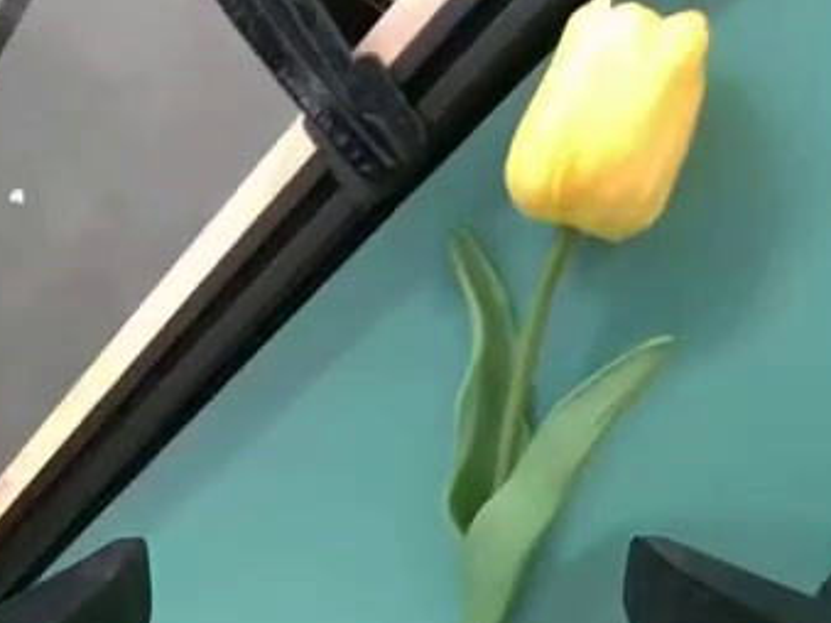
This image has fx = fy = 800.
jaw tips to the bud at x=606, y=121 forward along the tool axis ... 7.1 cm
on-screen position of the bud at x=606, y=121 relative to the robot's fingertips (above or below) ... above
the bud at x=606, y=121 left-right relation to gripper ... right
